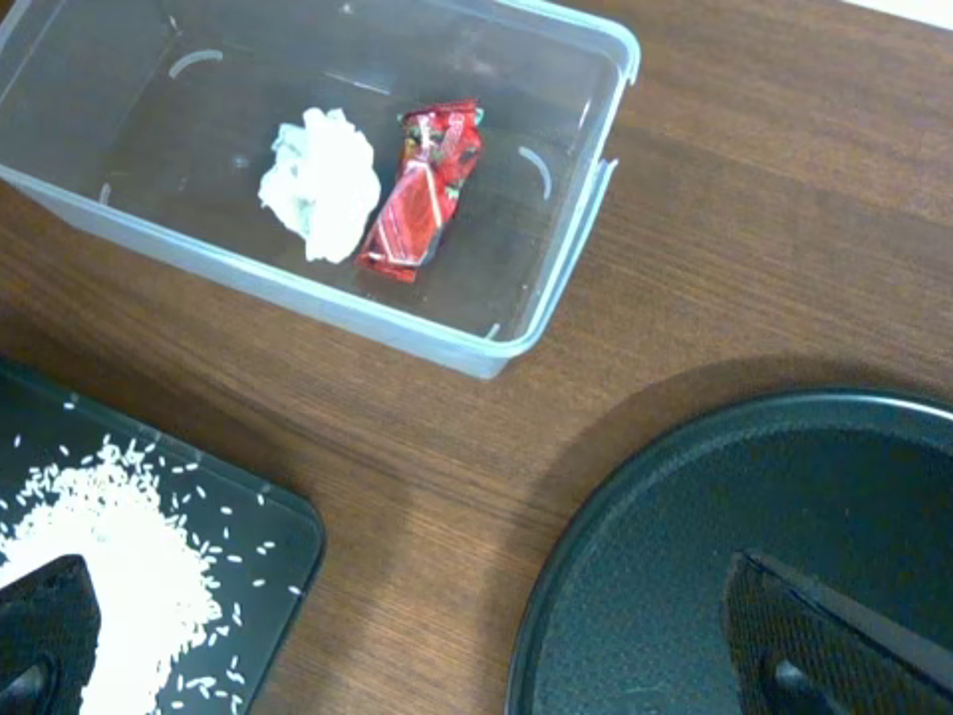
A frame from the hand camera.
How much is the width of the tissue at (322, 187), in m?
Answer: 0.069 m
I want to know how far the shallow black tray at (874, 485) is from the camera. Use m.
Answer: About 0.350 m from the camera.
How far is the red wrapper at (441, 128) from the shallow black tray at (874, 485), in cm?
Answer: About 31.9 cm.
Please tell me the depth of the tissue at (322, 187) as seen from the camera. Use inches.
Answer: The depth is 14.7 in.
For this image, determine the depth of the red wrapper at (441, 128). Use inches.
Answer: Somewhere near 15.5 in.
